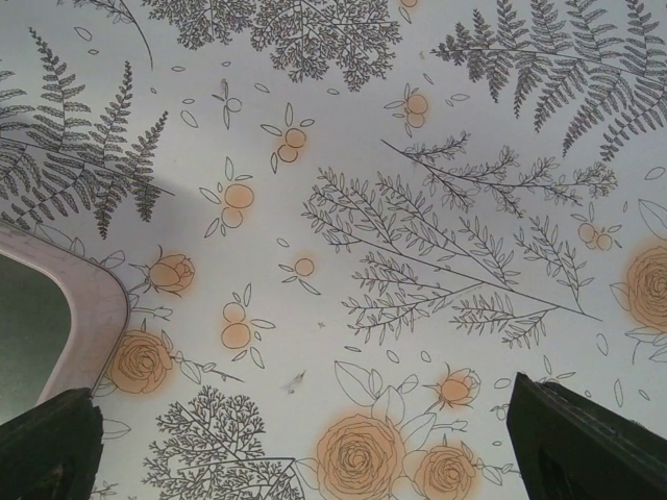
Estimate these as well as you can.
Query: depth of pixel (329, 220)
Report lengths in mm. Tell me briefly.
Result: Estimated at 204 millimetres.
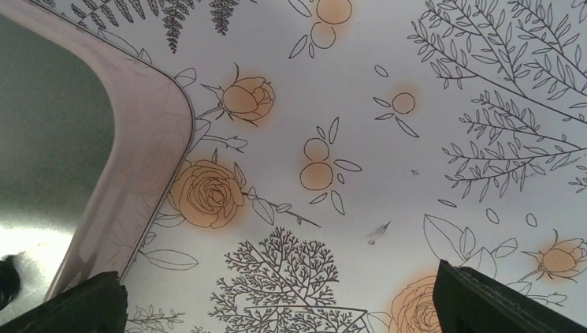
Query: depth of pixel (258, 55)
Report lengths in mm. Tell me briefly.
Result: Estimated at 124 millimetres.
